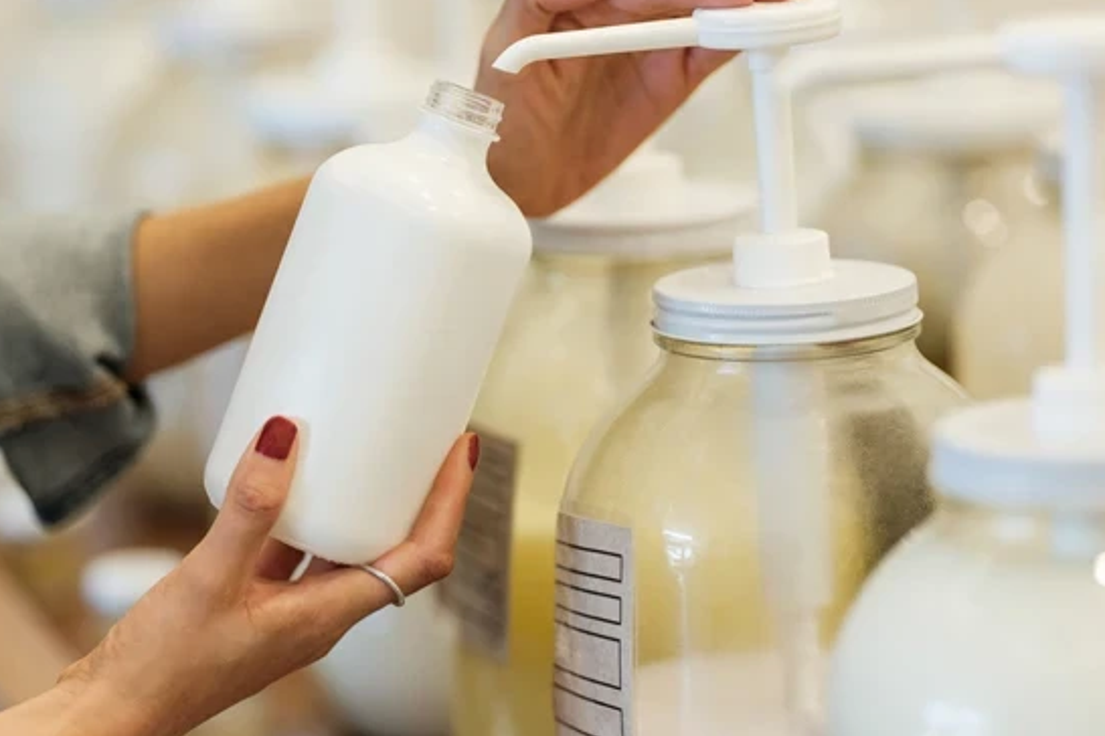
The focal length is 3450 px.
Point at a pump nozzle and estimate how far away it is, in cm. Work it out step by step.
Pixel: (1085, 195)
Edges: (1085, 425), (1089, 17)
Apparent span = √((1089 − 1085)² + (425 − 17)²) = 408 px
True span ≈ 12.8 cm
Depth = focal length × true span / apparent span = 3450 × 12.8 / 408 = 108.2 cm
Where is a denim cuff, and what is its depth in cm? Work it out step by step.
Pixel: (55, 352)
Edges: (39, 215), (71, 514)
Apparent span = √((71 − 39)² + (514 − 215)²) = 301 px
True span ≈ 13.5 cm
Depth = focal length × true span / apparent span = 3450 × 13.5 / 301 = 154.7 cm
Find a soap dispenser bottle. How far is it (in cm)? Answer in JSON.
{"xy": [551, 421], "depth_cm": 138.5}
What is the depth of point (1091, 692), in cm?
103.5
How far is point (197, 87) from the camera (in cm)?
204.9
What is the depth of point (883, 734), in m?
1.069
